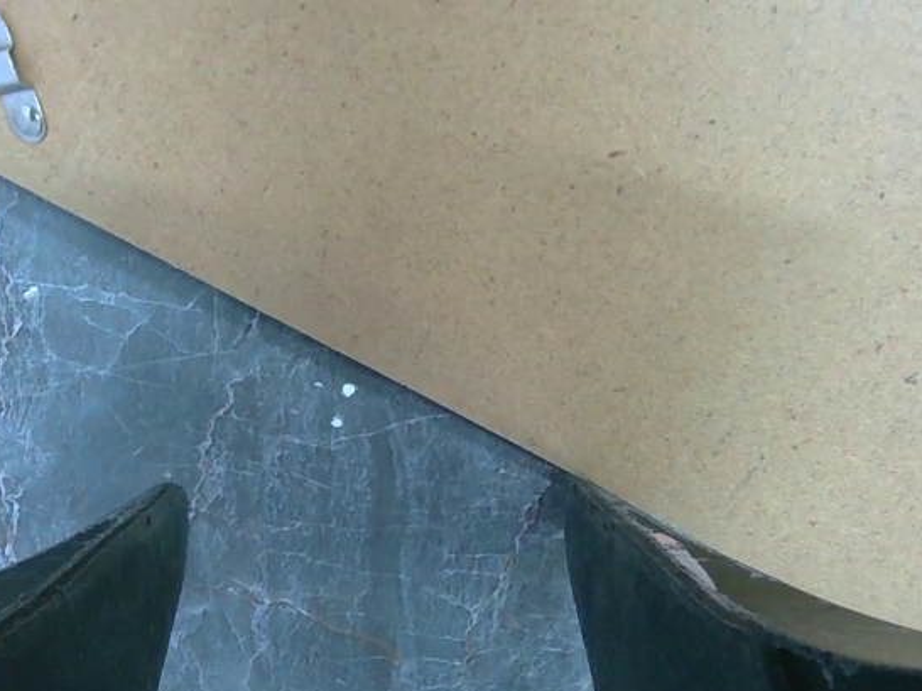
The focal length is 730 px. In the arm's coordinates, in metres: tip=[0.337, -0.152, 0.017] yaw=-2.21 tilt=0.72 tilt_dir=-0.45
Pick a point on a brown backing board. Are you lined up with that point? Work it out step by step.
Brown backing board: pixel (686, 227)
Where the gripper would land, going straight down: (379, 487)
Gap right in the picture ≈ 0.059 m
Gap up in the picture ≈ 0.054 m
Picture right, in the arm's axes = (cos(yaw), sin(yaw)) = (cos(-2.21), sin(-2.21)) = (-0.597, -0.803)
Picture up, in the arm's axes = (-sin(yaw), cos(yaw)) = (0.803, -0.597)
Move = gap right * picture right + gap up * picture up = 0.059 * (-0.597, -0.803) + 0.054 * (0.803, -0.597) = (0.008, -0.080) m
New position = tip + move = (0.337, -0.152) + (0.008, -0.080) = (0.345, -0.232) m
Length of the move = sqrt(0.008^2 + (-0.080)^2) = 0.080 m
Lined up (within 0.02 m)? 0.080 >= 0.02, so no
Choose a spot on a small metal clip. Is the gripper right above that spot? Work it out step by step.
Small metal clip: pixel (5, 68)
Where the gripper would land, going straight down: (379, 487)
Gap right in the picture ≈ -0.077 m
Gap up in the picture ≈ 0.087 m
Picture right, in the arm's axes = (cos(yaw), sin(yaw)) = (cos(-2.21), sin(-2.21)) = (-0.597, -0.803)
Picture up, in the arm's axes = (-sin(yaw), cos(yaw)) = (0.803, -0.597)
Move = gap right * picture right + gap up * picture up = -0.077 * (-0.597, -0.803) + 0.087 * (0.803, -0.597) = (0.116, 0.010) m
New position = tip + move = (0.337, -0.152) + (0.116, 0.010) = (0.453, -0.142) m
Length of the move = sqrt(0.116^2 + 0.010^2) = 0.116 m
Lined up (within 0.02 m)? 0.116 >= 0.02, so no
